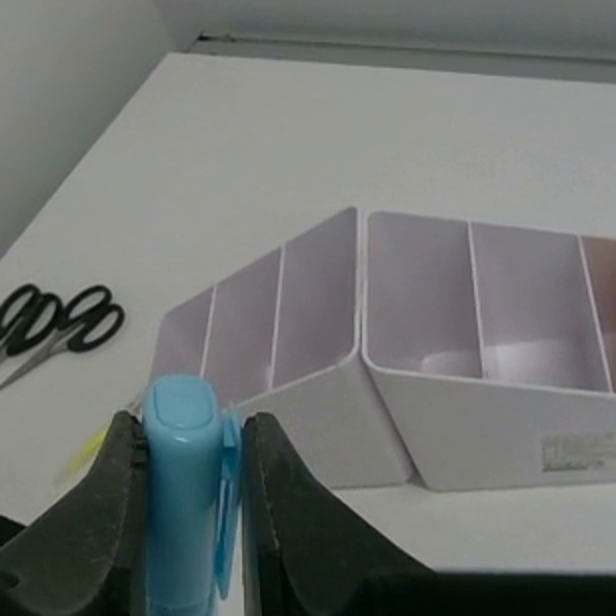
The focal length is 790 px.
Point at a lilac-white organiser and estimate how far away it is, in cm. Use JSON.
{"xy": [421, 347], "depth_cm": 45.7}
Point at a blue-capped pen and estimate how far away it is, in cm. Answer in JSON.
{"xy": [193, 441], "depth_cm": 13.4}
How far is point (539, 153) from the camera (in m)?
0.54
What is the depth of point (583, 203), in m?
0.50
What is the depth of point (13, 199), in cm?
81.4
